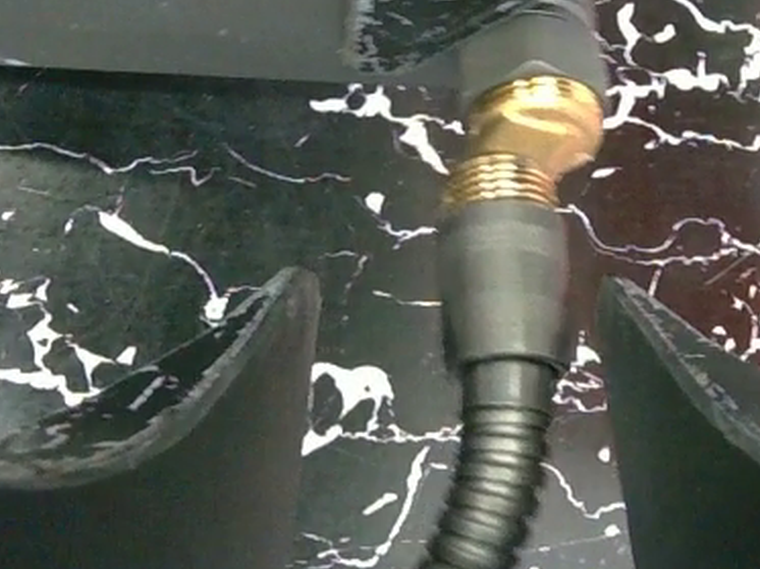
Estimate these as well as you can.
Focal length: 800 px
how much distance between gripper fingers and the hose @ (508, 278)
The hose @ (508, 278) is 0.023 meters away.
